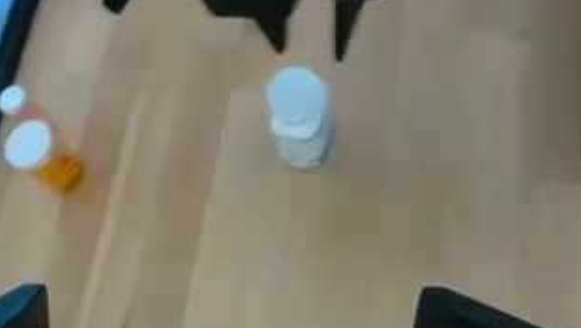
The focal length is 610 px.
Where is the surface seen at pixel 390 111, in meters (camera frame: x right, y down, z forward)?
(0.077, -0.041, 0.516)

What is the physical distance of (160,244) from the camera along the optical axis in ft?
1.642

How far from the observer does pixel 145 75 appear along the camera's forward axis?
57.9cm

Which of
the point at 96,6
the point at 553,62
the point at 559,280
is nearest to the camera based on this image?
the point at 559,280

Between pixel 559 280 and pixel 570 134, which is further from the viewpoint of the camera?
pixel 570 134

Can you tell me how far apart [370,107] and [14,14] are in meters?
0.391

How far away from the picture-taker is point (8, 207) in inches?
21.36

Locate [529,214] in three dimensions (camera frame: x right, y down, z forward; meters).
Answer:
(0.165, 0.037, 0.462)

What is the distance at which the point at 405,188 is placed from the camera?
486 millimetres

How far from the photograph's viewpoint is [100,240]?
0.512 m

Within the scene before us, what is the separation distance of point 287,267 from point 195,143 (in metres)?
0.142

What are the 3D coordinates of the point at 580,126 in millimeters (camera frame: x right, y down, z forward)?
(204, -25, 484)

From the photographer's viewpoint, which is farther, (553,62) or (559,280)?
(553,62)

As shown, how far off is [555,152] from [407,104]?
4.37 inches

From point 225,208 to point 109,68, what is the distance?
0.201 m

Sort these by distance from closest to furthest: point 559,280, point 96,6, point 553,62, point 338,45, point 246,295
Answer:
point 338,45
point 559,280
point 246,295
point 553,62
point 96,6

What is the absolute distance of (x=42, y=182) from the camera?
1.685 feet

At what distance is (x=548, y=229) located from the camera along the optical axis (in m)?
0.456

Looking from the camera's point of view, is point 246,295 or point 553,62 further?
point 553,62

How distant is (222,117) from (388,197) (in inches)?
6.36

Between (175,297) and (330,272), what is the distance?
125mm

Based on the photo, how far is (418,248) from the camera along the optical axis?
0.465m

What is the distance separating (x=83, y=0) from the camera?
24.97 inches
